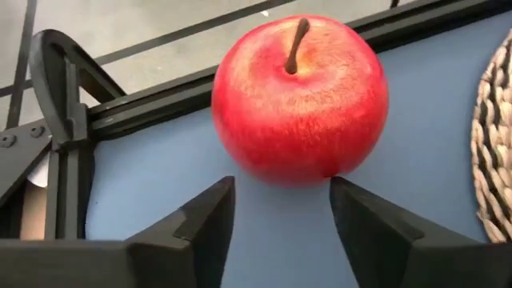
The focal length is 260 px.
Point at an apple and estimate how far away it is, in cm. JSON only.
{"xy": [299, 93], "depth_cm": 9.3}
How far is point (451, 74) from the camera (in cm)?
17.0
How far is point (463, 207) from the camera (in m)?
0.137
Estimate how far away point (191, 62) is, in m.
1.334
